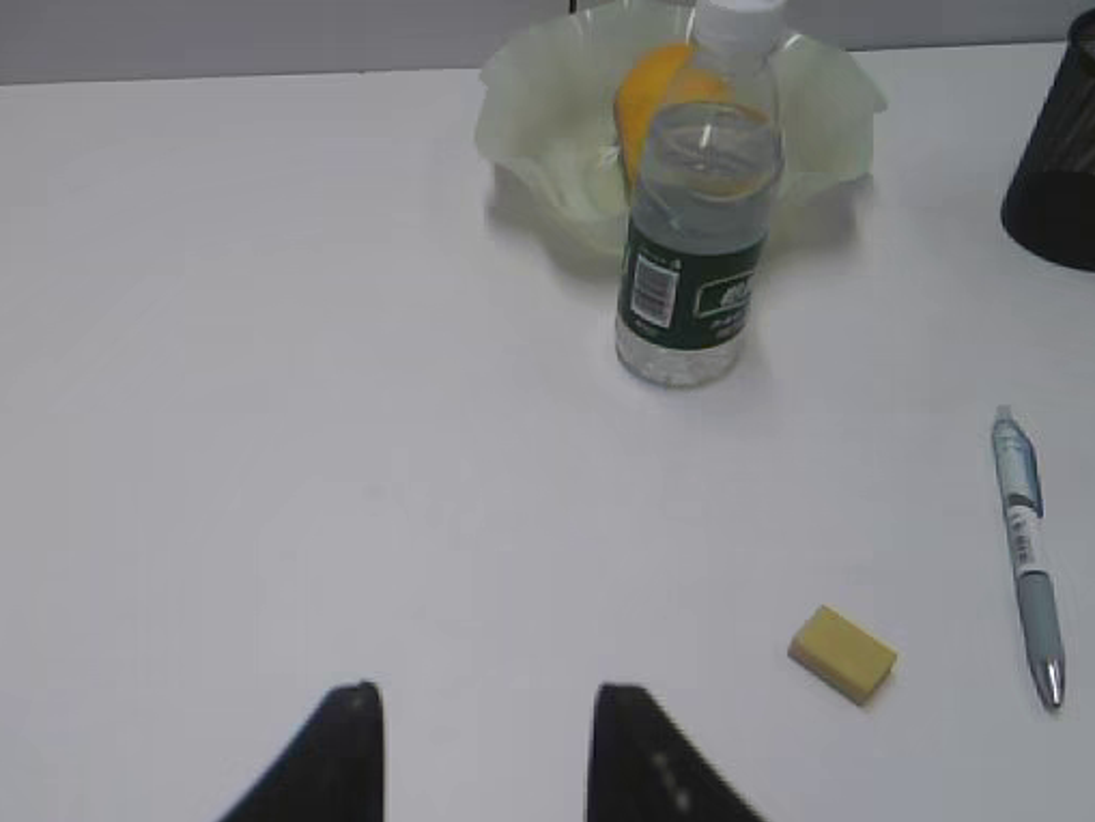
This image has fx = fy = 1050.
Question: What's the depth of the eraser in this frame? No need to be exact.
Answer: 38cm

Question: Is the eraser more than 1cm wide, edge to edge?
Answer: yes

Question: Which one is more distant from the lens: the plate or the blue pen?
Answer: the plate

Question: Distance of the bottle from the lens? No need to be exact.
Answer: 43cm

